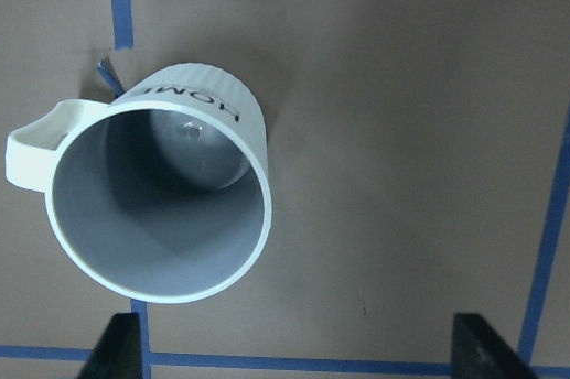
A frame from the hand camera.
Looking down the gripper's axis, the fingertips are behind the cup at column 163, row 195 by 12.4cm.
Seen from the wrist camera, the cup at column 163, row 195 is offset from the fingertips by 6.3cm left.
